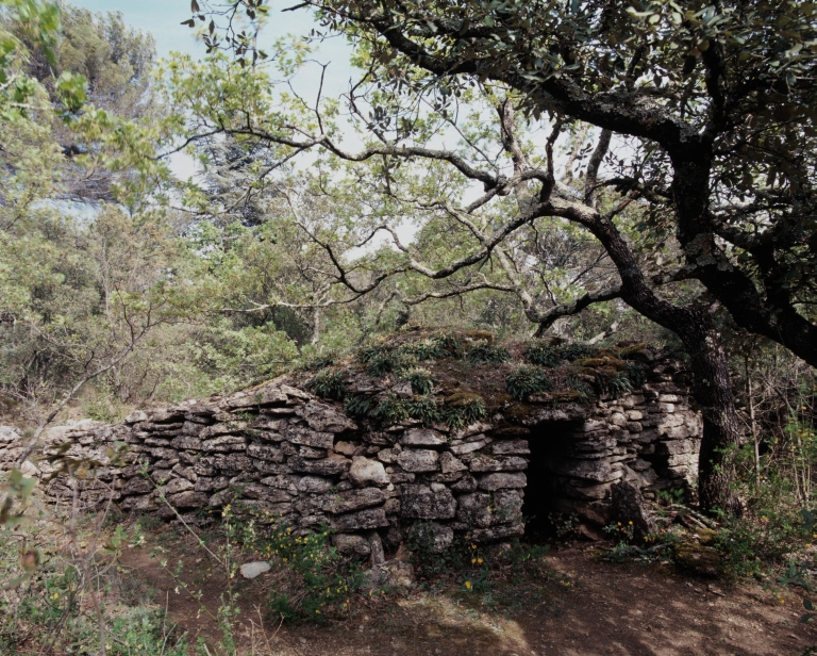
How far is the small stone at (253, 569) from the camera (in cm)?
541.8
